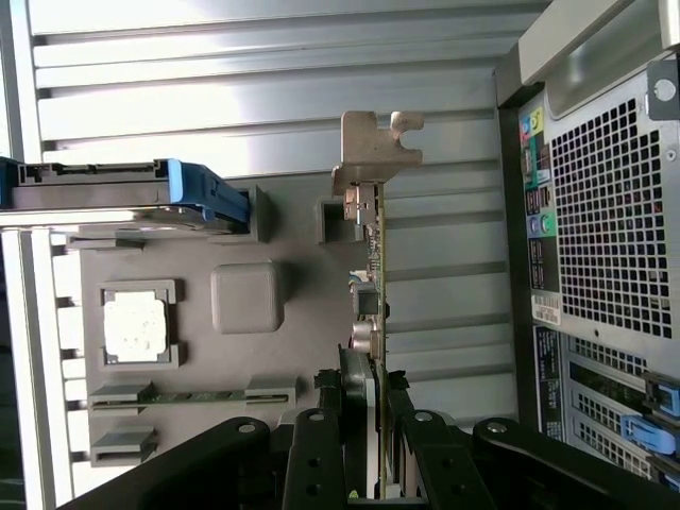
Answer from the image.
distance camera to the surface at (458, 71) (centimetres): 31.9
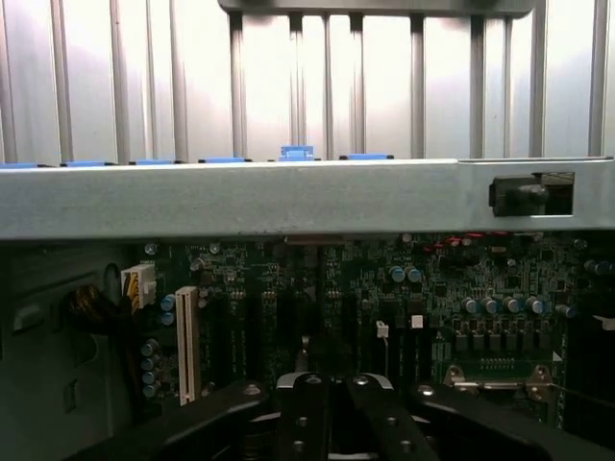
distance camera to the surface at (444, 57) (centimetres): 24.7
